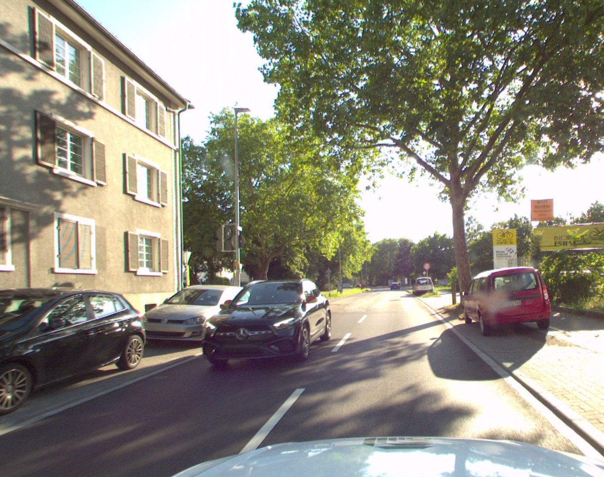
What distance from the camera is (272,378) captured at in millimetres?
6665

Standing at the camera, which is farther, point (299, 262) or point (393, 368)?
point (299, 262)

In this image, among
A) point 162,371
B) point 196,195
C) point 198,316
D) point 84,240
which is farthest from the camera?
point 196,195

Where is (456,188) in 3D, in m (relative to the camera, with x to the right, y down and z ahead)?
(6.40, -2.07, 16.42)

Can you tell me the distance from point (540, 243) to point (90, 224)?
1710 cm

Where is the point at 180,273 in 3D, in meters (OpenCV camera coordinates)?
(-5.19, 1.64, 20.42)

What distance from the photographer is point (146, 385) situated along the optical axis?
6.86 m

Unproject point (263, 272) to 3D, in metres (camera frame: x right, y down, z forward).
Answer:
(-3.70, 3.83, 47.97)

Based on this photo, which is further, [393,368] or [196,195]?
[196,195]

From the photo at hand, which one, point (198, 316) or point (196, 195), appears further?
point (196, 195)

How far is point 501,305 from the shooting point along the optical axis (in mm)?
9182

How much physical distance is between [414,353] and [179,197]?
15348 mm

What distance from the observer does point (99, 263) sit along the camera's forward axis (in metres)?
15.5

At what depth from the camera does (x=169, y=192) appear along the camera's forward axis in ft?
66.0

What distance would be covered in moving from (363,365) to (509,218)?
64678 mm

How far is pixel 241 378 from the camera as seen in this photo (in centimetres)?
698

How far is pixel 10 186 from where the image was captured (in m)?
12.6

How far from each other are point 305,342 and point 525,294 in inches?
210

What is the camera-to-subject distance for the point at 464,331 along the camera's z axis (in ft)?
34.1

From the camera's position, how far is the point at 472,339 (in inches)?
360

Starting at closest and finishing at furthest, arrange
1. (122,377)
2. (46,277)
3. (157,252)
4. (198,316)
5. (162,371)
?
(122,377)
(162,371)
(198,316)
(46,277)
(157,252)

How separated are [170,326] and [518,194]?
61.3ft

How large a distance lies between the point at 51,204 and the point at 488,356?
12.8 metres
